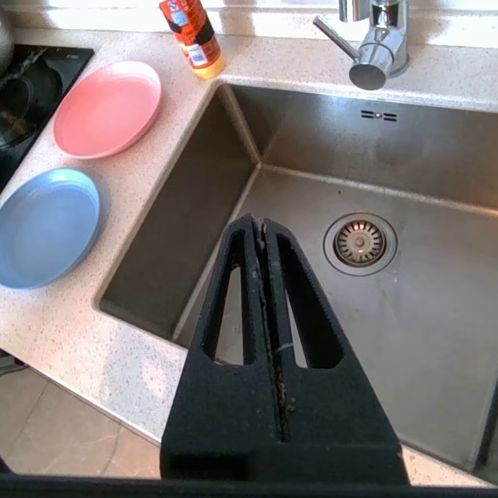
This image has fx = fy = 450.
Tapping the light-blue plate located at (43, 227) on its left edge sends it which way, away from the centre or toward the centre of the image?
Toward the centre.

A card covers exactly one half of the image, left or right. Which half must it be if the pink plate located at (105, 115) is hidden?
Left.

